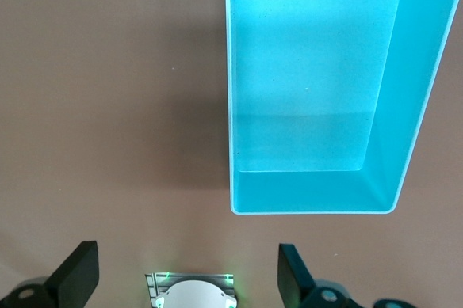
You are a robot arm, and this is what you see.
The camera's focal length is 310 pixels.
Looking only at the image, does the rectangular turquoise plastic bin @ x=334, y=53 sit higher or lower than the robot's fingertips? higher
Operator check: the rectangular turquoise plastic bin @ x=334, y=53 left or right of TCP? right
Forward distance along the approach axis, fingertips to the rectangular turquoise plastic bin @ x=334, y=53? 11.6 in
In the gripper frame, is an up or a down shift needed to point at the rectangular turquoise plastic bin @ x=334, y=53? up
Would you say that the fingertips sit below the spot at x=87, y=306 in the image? no
